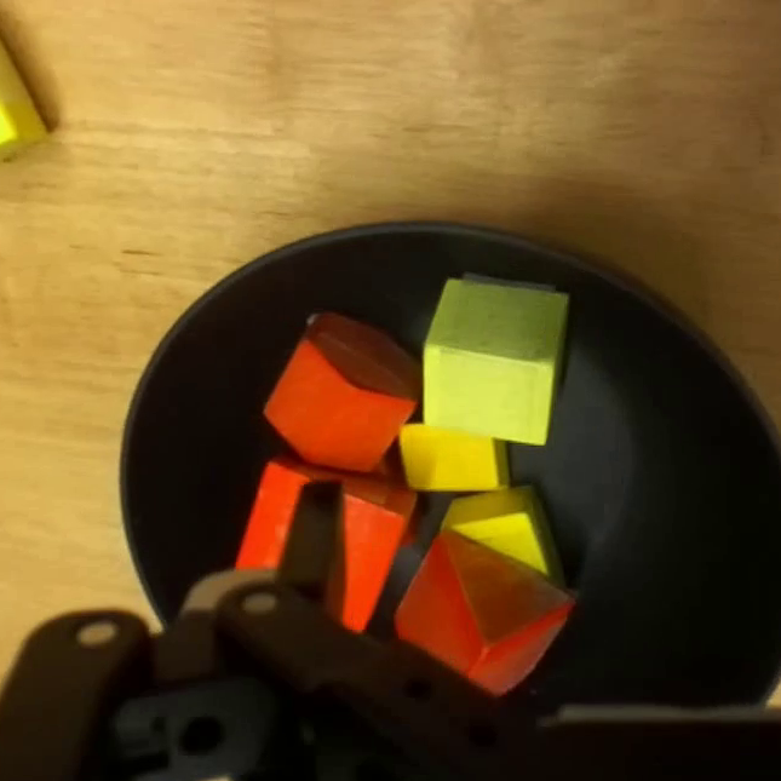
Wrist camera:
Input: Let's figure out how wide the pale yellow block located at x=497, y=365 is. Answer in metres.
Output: about 0.034 metres
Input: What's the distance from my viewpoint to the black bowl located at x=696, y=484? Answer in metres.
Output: about 0.242 metres
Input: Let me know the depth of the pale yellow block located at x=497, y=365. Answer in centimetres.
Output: about 21.9 centimetres
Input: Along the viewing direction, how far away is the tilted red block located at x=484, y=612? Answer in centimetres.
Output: about 24.1 centimetres
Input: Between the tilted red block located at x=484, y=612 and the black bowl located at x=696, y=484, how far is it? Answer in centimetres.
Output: about 6.7 centimetres
